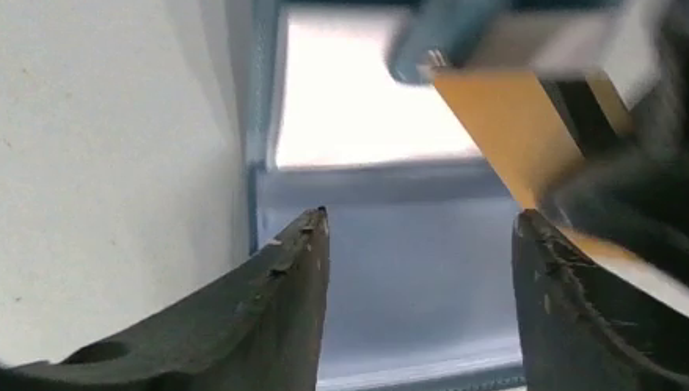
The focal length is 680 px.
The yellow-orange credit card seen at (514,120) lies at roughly seventeen centimetres from the camera.
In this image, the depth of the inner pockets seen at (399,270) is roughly twenty-three centimetres.
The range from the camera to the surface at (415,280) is twenty-three centimetres.
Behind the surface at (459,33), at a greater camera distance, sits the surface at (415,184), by six centimetres.
